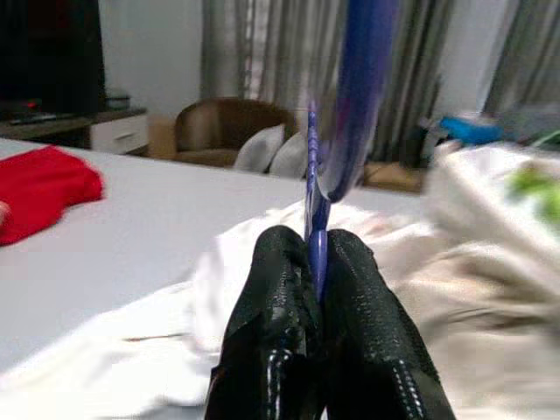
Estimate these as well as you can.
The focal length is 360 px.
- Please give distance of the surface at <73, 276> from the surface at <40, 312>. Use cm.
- 6.1 cm.
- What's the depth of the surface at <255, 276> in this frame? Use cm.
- 7.6 cm.
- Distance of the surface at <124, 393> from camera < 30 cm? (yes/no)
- Yes.
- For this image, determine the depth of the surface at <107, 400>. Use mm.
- 220 mm.
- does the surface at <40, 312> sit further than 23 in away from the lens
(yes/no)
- No.
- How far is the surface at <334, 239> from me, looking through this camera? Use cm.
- 8.8 cm.
